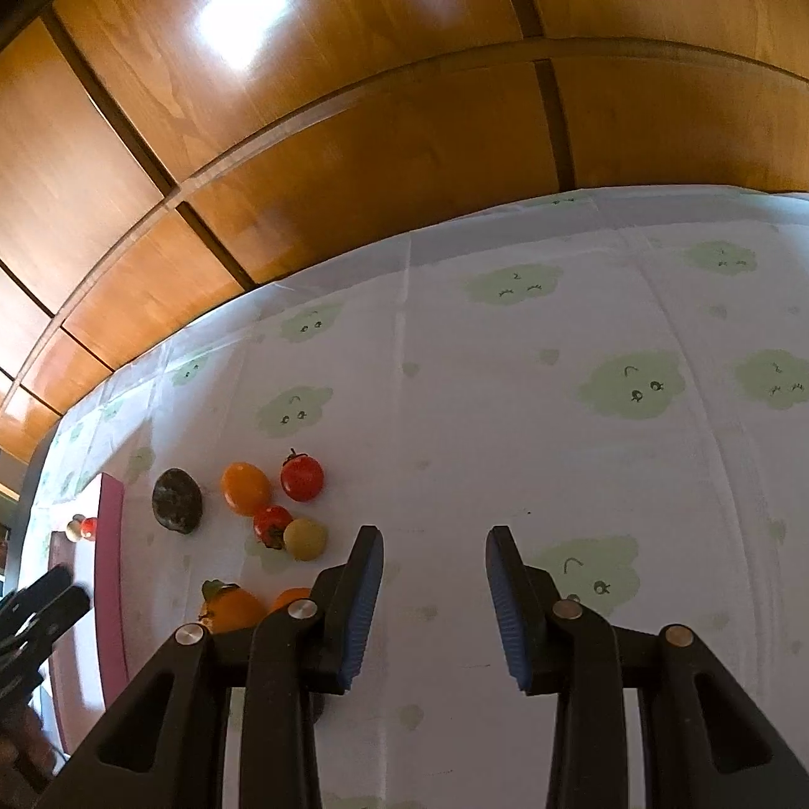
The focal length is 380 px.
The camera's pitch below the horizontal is 51 degrees.
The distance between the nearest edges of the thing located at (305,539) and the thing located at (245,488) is 3.5 centimetres.
